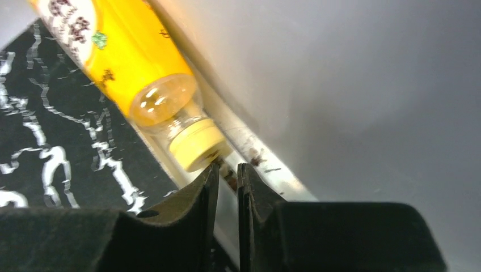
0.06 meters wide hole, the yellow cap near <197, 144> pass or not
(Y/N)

Y.

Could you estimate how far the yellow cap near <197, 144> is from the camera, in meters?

0.126

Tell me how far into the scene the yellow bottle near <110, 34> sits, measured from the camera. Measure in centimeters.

12.8

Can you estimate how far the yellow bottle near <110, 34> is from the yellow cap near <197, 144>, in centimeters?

7.4

